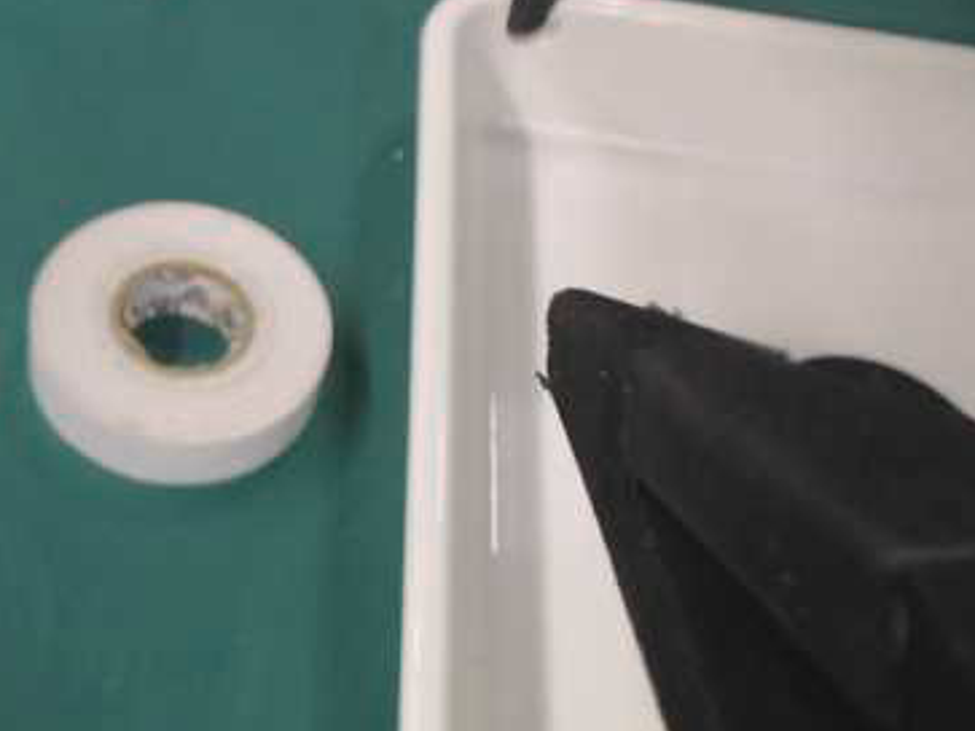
How wide is the white roll located at (159, 423) where the fingers would close on it? -> 75 millimeters
